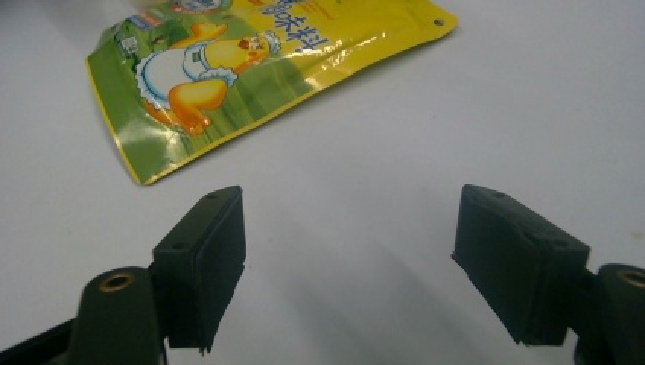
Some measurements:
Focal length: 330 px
can see the pouch - true
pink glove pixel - can't see any pink glove
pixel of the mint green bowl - not in frame
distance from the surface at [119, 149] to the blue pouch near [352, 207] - not in this picture
